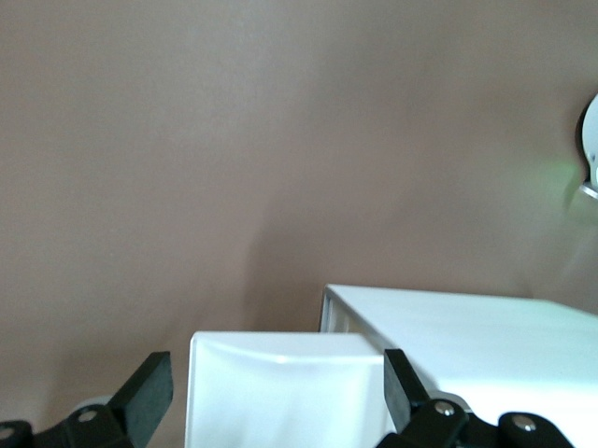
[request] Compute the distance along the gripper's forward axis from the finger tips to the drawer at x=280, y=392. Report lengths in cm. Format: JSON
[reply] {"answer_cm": 16.2}
